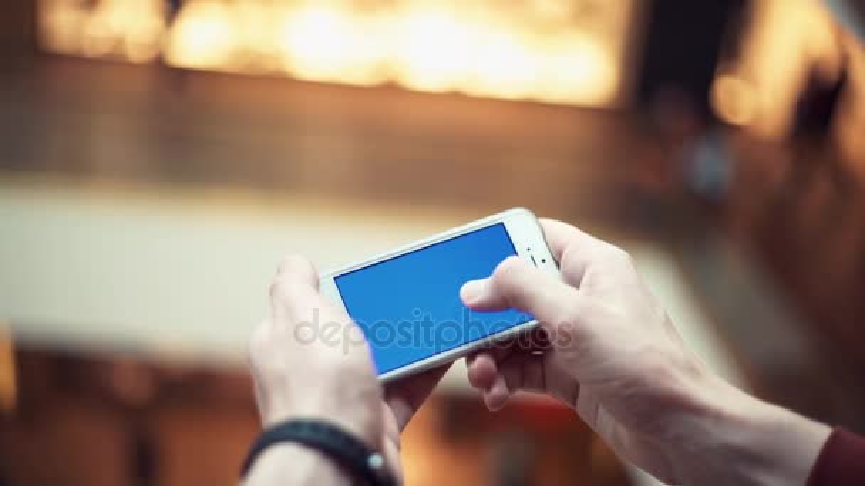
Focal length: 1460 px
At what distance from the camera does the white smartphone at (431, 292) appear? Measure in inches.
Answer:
28.6 inches
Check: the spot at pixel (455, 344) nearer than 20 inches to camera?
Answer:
No
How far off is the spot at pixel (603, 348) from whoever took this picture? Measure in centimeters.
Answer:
64.9 centimeters
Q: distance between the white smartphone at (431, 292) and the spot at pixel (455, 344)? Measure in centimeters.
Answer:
3.2 centimeters
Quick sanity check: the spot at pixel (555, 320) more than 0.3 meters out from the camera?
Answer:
Yes
